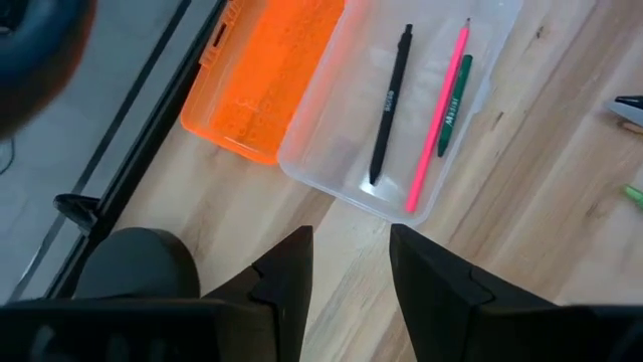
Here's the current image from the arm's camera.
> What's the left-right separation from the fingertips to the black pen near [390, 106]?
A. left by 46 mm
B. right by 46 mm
B.
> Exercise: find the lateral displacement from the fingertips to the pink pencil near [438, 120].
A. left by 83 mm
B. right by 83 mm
B.
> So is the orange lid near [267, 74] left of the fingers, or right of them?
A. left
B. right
A.
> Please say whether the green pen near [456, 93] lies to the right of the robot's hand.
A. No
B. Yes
B.
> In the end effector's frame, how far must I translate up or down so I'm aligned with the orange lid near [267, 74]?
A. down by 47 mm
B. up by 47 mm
B.
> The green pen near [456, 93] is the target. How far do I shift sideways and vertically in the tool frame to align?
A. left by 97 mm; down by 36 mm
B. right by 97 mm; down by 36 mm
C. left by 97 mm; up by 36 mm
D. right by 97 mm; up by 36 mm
D.
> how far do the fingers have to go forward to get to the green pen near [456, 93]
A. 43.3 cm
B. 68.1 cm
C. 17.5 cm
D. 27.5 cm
C.
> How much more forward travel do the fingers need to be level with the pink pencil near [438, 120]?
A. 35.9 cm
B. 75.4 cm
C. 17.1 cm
C.
